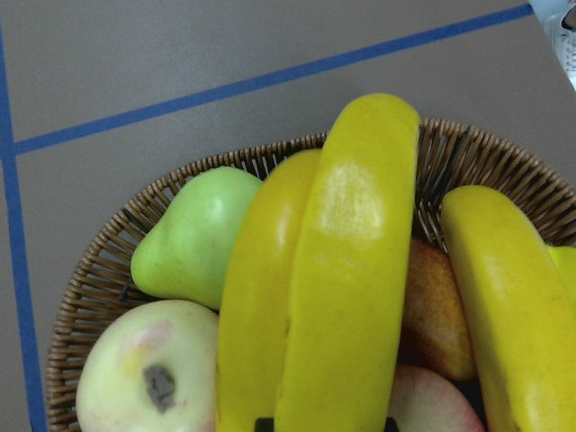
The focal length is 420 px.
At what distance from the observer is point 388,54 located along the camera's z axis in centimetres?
33.6

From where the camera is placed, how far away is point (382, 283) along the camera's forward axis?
125mm

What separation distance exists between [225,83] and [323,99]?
3.09 inches

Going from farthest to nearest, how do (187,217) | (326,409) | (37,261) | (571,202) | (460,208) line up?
1. (37,261)
2. (571,202)
3. (187,217)
4. (460,208)
5. (326,409)

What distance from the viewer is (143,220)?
9.70 inches

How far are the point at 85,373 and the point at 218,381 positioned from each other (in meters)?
0.075

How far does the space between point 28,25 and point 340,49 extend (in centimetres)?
26.1

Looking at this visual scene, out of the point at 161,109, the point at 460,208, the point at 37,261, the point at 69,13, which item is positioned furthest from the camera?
the point at 69,13

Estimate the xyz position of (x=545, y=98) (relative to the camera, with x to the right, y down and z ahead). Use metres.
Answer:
(0.202, -0.091, 0.324)

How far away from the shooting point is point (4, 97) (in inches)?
12.81

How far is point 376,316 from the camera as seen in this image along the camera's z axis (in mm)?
124

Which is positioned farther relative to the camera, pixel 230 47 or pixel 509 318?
pixel 230 47

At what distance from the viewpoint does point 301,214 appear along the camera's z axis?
148 mm

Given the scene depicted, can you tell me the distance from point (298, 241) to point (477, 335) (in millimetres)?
74

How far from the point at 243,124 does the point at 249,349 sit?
0.689 feet

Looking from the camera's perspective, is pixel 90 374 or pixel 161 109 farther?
pixel 161 109

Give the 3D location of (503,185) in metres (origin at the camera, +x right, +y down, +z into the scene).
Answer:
(0.126, -0.017, 0.242)

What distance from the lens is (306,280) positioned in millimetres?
127

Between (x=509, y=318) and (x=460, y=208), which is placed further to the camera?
(x=460, y=208)

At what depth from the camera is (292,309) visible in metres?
0.129

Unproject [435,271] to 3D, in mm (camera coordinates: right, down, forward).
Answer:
(61, 24, 173)

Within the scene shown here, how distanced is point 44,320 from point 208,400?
0.546 feet

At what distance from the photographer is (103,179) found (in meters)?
0.305
